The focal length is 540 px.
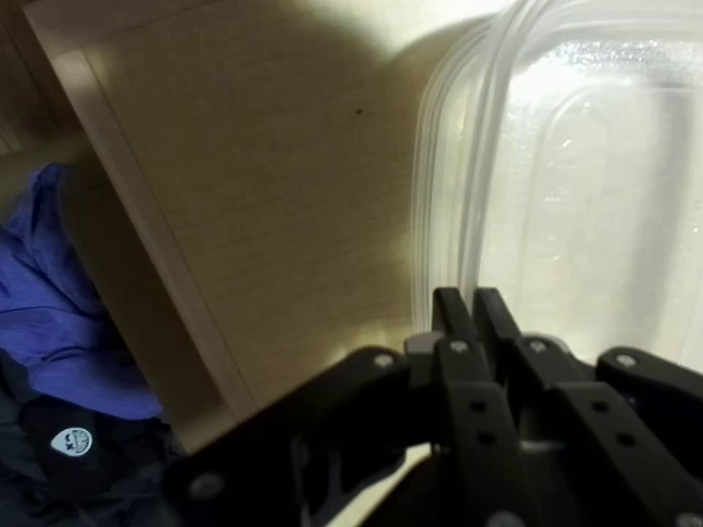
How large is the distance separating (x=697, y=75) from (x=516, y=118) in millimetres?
71

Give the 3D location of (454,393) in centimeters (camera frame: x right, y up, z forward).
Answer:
(1.9, -2.5, 10.1)

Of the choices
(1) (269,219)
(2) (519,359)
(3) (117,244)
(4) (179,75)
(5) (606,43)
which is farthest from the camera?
(3) (117,244)

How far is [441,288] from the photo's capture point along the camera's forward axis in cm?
16.4

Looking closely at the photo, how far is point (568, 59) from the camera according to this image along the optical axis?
0.199 meters

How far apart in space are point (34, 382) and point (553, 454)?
49.1 centimetres

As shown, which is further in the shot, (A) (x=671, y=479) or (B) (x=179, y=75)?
(B) (x=179, y=75)

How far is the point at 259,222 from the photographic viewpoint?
28.4 centimetres

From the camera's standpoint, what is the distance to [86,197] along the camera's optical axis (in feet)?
1.159

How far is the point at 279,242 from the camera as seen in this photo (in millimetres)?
289

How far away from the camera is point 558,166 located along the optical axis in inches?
8.70

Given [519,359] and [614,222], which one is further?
[614,222]

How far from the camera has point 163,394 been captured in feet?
1.360

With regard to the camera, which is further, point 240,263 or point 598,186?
point 240,263

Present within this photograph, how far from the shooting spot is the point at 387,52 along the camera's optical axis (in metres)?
0.251

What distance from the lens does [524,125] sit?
21.3 cm

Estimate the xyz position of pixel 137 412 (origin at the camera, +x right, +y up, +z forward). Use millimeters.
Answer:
(-205, -143, 522)

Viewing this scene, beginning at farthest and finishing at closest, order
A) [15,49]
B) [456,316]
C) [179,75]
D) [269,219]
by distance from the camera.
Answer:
[15,49]
[269,219]
[179,75]
[456,316]

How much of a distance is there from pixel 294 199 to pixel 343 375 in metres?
0.177

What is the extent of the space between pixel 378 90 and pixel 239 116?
2.70 inches

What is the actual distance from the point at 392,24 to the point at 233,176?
10.7 cm

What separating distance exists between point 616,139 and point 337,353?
0.603 ft

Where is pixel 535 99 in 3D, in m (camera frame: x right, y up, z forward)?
(0.072, 0.064, 0.207)
